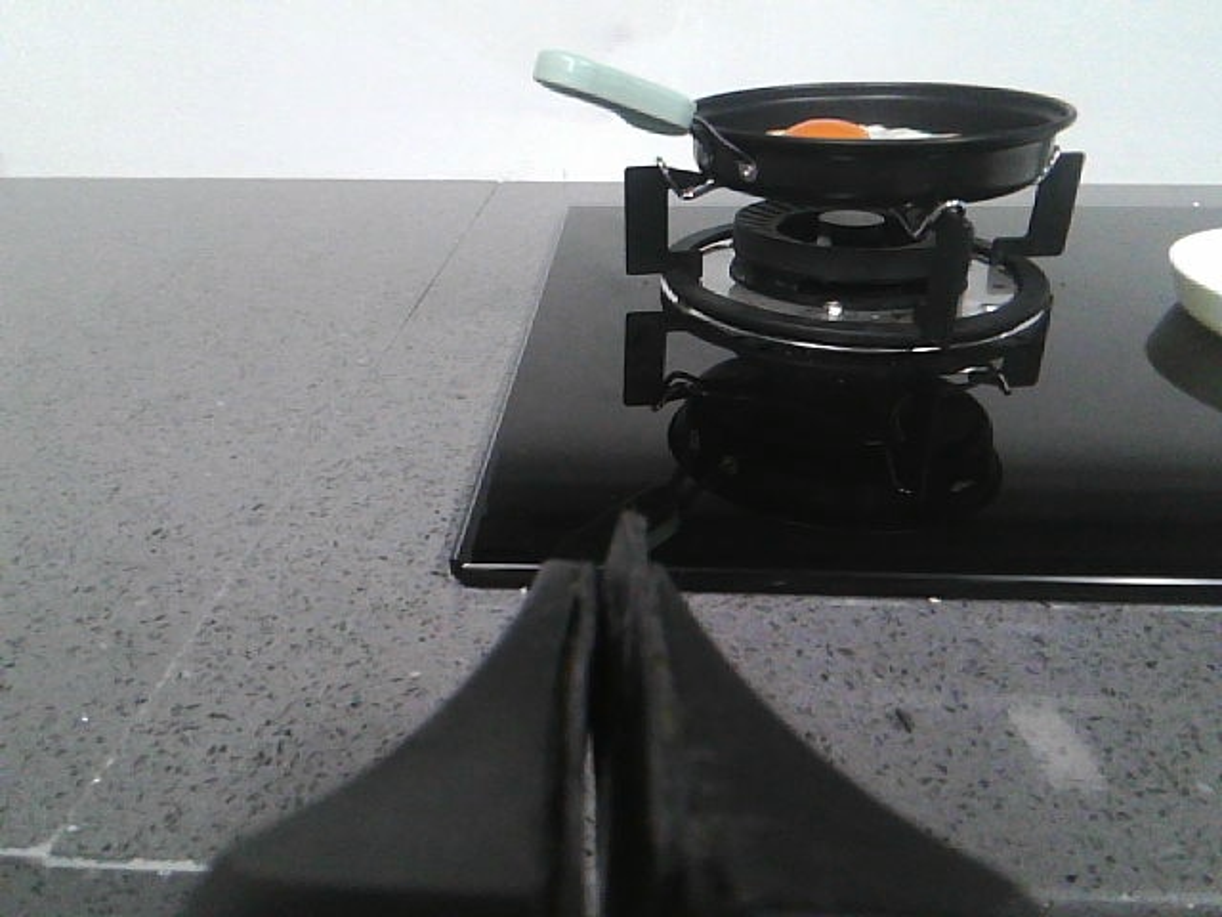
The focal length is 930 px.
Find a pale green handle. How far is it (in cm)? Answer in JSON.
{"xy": [611, 83], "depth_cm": 33.2}
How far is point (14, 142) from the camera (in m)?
0.710
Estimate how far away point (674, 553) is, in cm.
25.5
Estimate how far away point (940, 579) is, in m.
0.244
